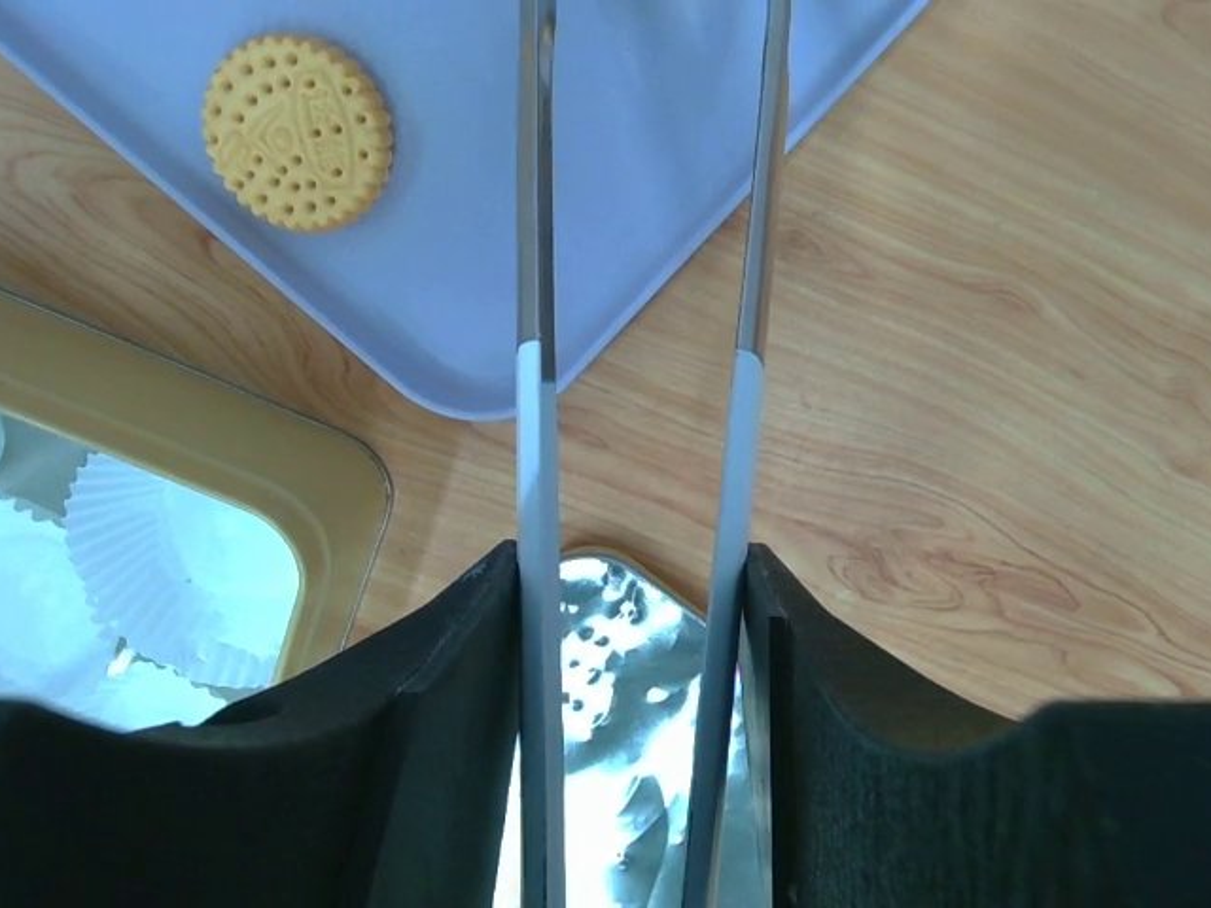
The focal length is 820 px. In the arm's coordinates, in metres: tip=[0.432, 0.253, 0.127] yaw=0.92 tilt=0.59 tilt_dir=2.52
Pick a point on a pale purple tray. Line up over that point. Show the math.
Pale purple tray: pixel (400, 279)
Where the gripper would land: (655, 424)
Error right in the image ≈ -0.072 m
Error up in the image ≈ 0.043 m
Image right, in the arm's axes = (cos(yaw), sin(yaw)) = (cos(0.92), sin(0.92)) = (0.606, 0.796)
Image up, in the arm's axes = (-sin(yaw), cos(yaw)) = (-0.796, 0.606)
Move = error right × image right + error up × image up = -0.072 × (0.606, 0.796) + 0.043 × (-0.796, 0.606) = (-0.078, -0.031) m
New position = tip + move = (0.432, 0.253) + (-0.078, -0.031) = (0.354, 0.222) m
Length of the move = √((-0.078)² + (-0.031)²) = 0.084 m
Already lined up (within 0.02 m)? 0.084 ≥ 0.02, so no
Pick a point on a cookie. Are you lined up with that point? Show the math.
Cookie: pixel (294, 108)
Where the gripper would land: (655, 424)
Error right in the image ≈ -0.092 m
Error up in the image ≈ 0.087 m
Image right, in the arm's axes = (cos(yaw), sin(yaw)) = (cos(0.92), sin(0.92)) = (0.606, 0.796)
Image up, in the arm's axes = (-sin(yaw), cos(yaw)) = (-0.796, 0.606)
Move = error right × image right + error up × image up = -0.092 × (0.606, 0.796) + 0.087 × (-0.796, 0.606) = (-0.125, -0.021) m
New position = tip + move = (0.432, 0.253) + (-0.125, -0.021) = (0.307, 0.232) m
Length of the move = √((-0.125)² + (-0.021)²) = 0.127 m
Lined up (within 0.02 m)? 0.127 ≥ 0.02, so no
